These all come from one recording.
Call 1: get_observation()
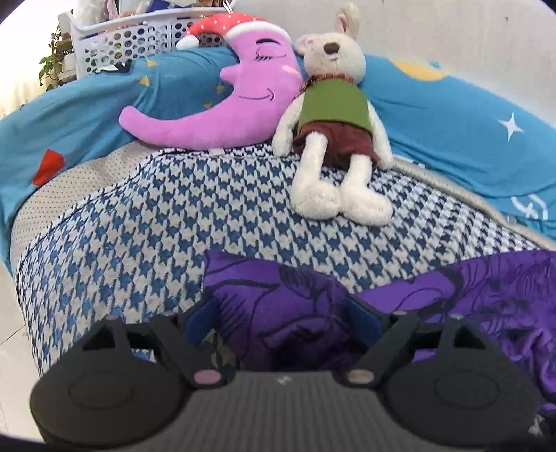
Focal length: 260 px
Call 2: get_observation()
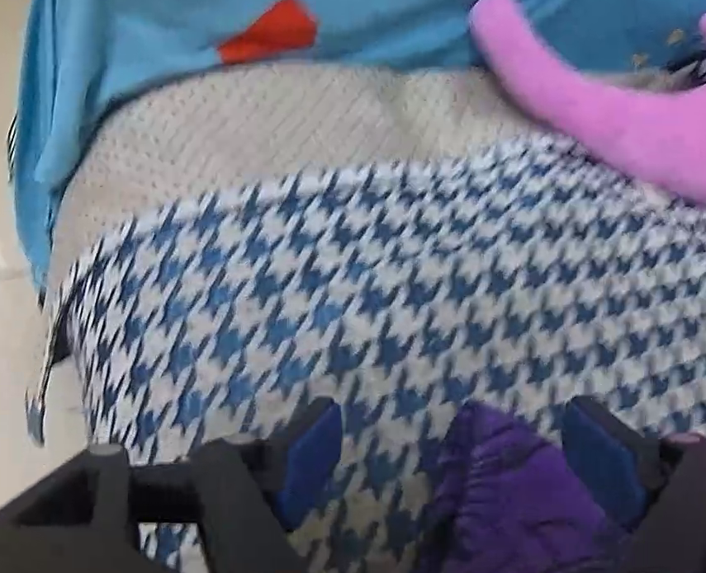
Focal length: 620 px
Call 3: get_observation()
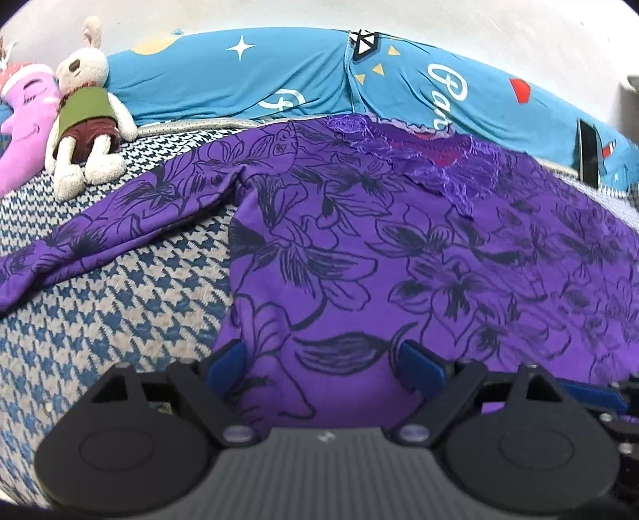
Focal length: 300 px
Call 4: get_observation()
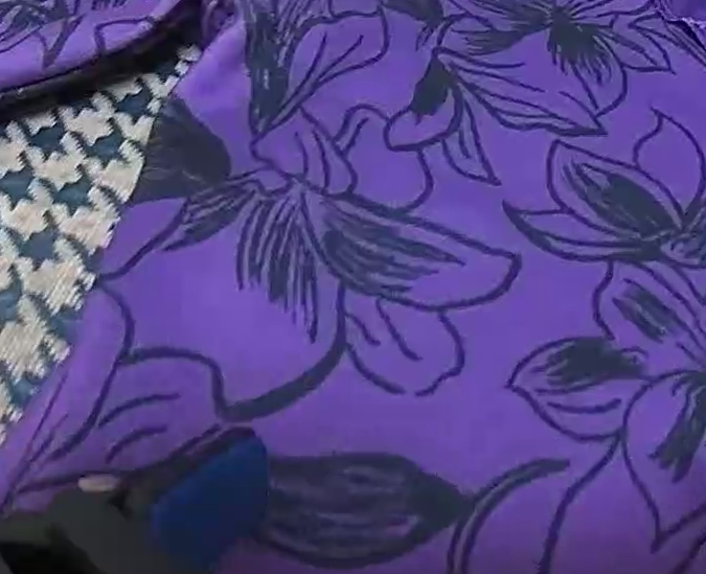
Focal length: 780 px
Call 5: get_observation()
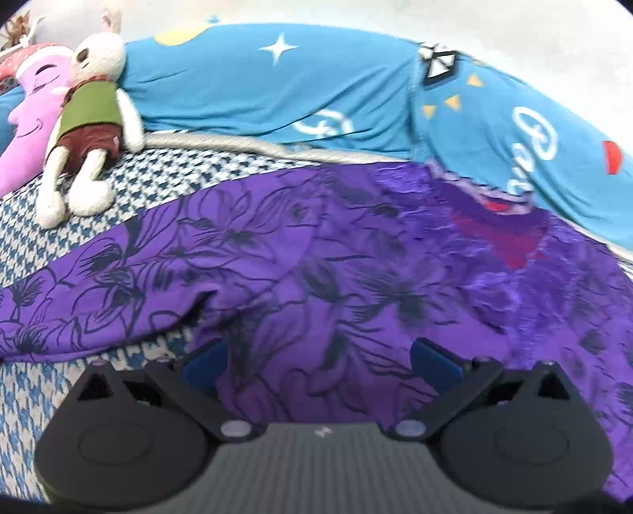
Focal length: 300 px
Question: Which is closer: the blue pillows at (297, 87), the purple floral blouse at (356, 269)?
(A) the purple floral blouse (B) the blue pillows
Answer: (A) the purple floral blouse

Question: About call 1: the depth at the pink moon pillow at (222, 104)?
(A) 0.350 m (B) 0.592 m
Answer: (A) 0.350 m

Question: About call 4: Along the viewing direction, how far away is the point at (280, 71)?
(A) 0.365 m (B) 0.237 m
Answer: (B) 0.237 m

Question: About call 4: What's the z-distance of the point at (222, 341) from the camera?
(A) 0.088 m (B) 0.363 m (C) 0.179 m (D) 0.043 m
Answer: (C) 0.179 m

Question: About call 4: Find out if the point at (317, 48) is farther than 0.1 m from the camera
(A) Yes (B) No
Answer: (A) Yes

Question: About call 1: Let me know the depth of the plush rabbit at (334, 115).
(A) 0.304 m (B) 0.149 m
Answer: (A) 0.304 m

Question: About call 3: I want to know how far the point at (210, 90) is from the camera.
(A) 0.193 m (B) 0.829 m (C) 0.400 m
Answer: (C) 0.400 m

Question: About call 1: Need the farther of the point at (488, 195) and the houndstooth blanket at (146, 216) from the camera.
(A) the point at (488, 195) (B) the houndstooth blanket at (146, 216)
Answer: (A) the point at (488, 195)

